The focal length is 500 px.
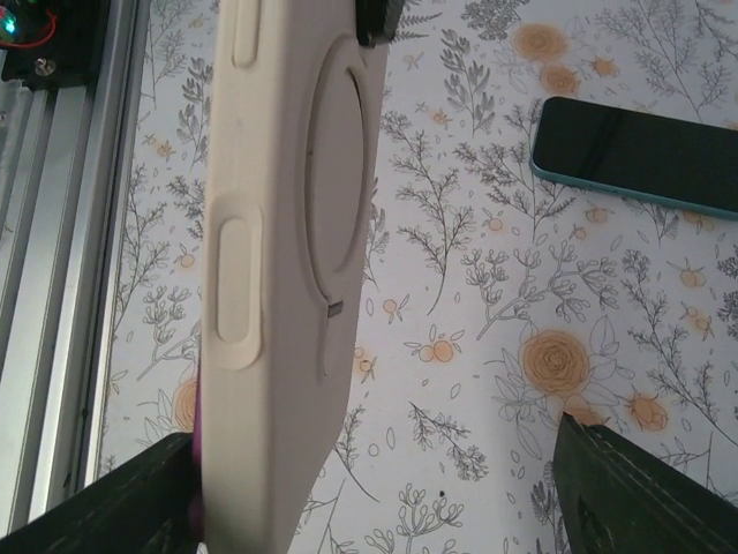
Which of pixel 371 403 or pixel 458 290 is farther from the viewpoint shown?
pixel 458 290

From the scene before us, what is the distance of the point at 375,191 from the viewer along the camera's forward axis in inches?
13.42

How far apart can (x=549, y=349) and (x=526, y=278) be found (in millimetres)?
46

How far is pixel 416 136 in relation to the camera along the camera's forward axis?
1.175 feet

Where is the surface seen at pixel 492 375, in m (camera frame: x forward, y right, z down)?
(0.285, 0.072, 0.057)

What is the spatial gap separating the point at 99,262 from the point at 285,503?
0.976 feet

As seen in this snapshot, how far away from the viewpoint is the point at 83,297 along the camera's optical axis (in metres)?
0.320

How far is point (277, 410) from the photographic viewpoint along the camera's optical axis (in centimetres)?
8.0

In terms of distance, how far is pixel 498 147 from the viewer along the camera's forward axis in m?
0.350

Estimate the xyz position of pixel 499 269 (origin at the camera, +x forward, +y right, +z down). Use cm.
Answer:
(31.2, 8.3, -0.5)

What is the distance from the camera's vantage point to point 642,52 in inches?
14.98

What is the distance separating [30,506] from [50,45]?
336 mm

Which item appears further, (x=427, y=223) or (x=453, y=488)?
(x=427, y=223)

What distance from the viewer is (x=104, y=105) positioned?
38.1 cm

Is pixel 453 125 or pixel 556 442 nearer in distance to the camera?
pixel 556 442

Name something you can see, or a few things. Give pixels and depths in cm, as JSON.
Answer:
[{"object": "phone", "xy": [245, 450], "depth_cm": 7.6}, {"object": "case", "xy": [281, 231], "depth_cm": 7.7}]

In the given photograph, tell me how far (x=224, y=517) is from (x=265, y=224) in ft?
0.155

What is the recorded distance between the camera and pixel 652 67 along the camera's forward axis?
0.374 metres
